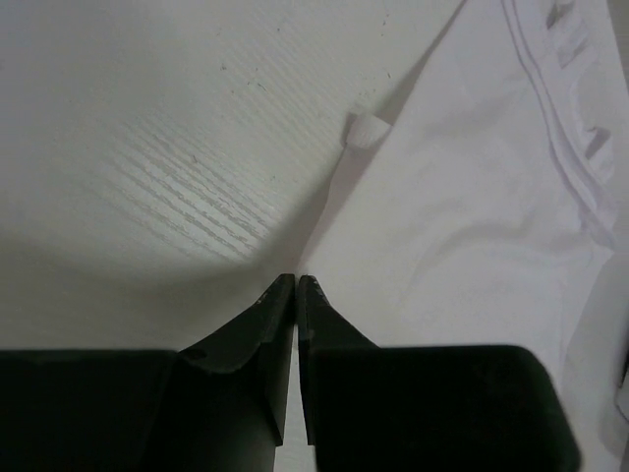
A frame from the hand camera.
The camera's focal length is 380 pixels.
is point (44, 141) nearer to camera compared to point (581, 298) Yep.
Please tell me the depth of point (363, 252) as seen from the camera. About 0.190 meters.
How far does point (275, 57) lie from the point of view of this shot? About 0.150 meters.
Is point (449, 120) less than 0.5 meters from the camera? Yep.
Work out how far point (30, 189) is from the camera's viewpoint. About 0.108 meters.
